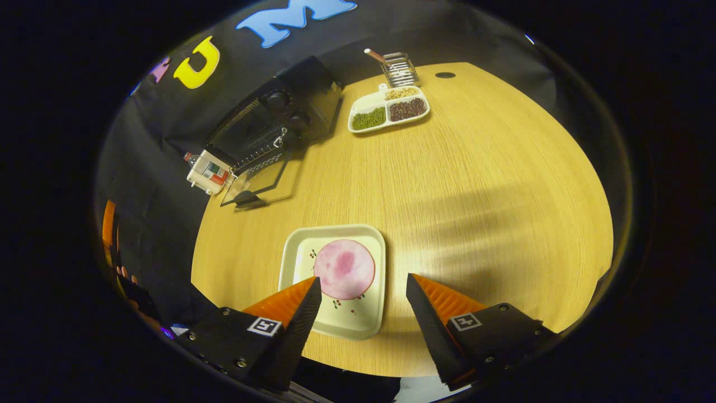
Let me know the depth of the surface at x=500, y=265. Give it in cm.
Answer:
12.4 cm
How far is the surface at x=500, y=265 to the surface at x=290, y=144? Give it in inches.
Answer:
15.9 in
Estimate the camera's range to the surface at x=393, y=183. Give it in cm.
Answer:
22.4 cm
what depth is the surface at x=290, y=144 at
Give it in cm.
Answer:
33.1 cm
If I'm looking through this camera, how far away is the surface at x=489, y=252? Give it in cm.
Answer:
13.5 cm
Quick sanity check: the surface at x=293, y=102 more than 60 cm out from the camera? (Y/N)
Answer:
N
